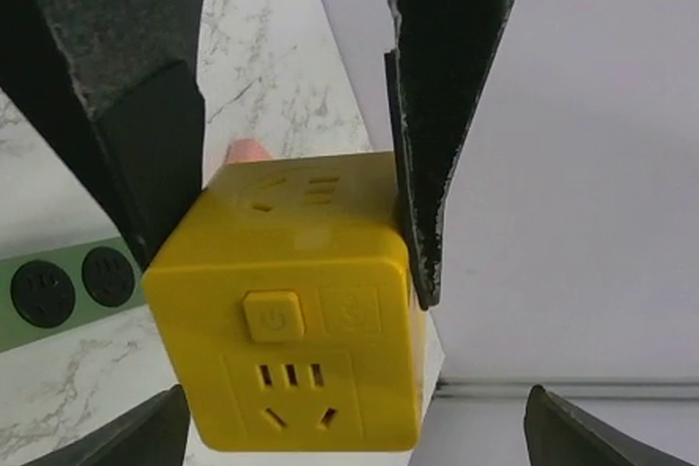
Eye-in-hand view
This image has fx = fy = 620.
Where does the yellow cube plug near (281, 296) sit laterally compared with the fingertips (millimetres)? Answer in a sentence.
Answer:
Centering the tool tip on the yellow cube plug near (281, 296) calls for a sideways translation of 15 mm left.
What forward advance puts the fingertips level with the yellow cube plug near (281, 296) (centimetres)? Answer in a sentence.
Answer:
The approach depth from the fingertips to the yellow cube plug near (281, 296) is about 0.8 cm.
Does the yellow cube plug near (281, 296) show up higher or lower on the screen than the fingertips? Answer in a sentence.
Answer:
In the picture, the yellow cube plug near (281, 296) appears higher than the fingertips.
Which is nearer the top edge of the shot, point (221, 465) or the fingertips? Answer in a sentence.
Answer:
The fingertips are nearer the top of the shot than point (221, 465).
